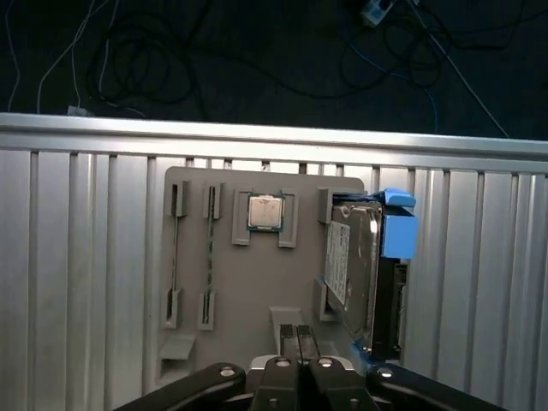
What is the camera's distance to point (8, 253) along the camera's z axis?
1.141 feet

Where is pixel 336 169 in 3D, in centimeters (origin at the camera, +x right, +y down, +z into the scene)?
(6.8, -4.3, 36.6)

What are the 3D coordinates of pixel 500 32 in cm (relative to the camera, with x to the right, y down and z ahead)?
(82.9, -64.7, 122.5)

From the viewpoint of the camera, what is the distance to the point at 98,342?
35.6 centimetres

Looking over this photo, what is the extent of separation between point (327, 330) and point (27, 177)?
1.152ft

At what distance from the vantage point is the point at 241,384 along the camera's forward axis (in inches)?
4.26

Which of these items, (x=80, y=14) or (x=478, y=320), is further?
(x=80, y=14)

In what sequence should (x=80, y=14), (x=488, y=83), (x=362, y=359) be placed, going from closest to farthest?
(x=362, y=359)
(x=80, y=14)
(x=488, y=83)

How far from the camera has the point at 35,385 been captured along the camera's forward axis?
35.5 cm

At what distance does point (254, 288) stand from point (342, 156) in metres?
0.168

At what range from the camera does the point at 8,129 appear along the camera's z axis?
344 millimetres

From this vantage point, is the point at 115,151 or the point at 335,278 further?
the point at 115,151

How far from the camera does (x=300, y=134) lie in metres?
0.360

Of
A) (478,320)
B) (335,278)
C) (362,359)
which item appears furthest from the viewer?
(478,320)

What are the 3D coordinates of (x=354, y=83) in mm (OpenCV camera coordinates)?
(289, -450, 1203)

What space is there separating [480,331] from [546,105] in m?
1.282

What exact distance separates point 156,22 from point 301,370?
1324 millimetres

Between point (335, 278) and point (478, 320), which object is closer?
point (335, 278)

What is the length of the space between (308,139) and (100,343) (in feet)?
1.018

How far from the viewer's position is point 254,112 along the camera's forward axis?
1181 millimetres

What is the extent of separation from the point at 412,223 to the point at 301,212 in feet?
0.517

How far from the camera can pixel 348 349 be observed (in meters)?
0.359

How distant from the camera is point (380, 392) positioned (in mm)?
109
